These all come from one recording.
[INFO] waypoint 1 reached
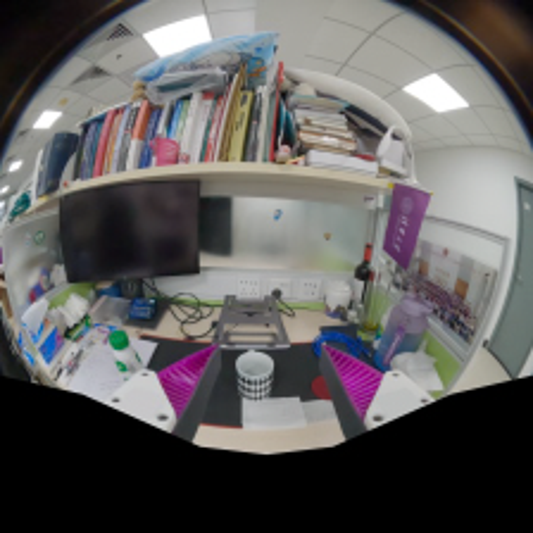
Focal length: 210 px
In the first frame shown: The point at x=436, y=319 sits 39 cm from the camera.
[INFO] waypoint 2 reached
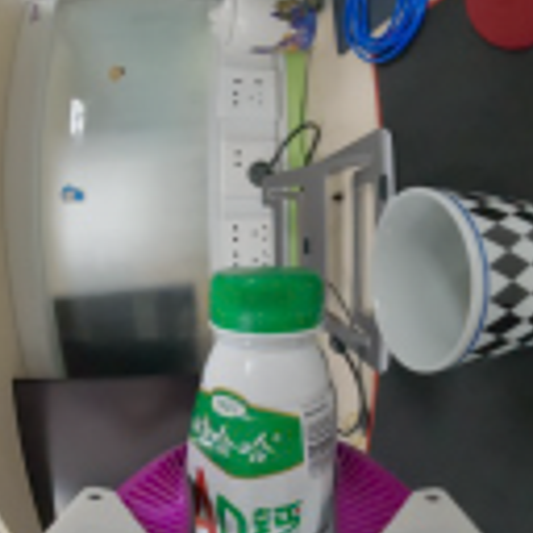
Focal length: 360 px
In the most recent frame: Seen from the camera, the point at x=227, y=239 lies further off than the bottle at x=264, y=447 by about 44 cm.
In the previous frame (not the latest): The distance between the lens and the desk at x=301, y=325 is 71 cm.
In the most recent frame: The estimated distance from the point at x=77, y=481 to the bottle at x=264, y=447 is 52 cm.
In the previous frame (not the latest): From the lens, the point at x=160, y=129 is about 44 cm away.
